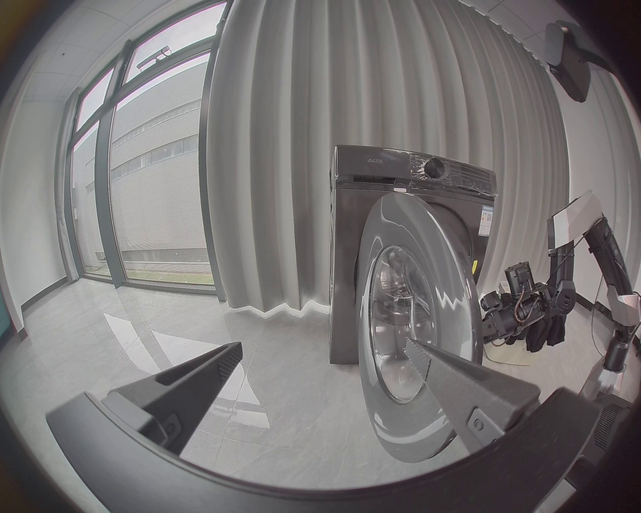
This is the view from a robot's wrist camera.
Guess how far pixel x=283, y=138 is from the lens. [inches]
About 29.2 in.
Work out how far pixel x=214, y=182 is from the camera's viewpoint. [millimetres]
About 795 mm.
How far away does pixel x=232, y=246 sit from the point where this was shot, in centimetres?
About 93.6 cm.
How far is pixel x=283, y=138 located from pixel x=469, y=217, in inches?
About 33.9 in.
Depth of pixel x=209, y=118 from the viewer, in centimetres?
About 66.4 cm.
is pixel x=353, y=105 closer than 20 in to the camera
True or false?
False.
